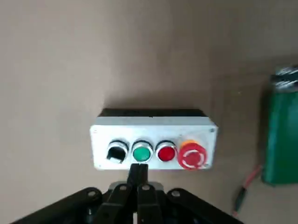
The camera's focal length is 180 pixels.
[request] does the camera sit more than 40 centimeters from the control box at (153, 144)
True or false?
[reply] False
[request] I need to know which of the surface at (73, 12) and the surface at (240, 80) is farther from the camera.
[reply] My answer is the surface at (240, 80).
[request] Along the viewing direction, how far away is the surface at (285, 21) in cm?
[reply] I'd estimate 25.8 centimeters.
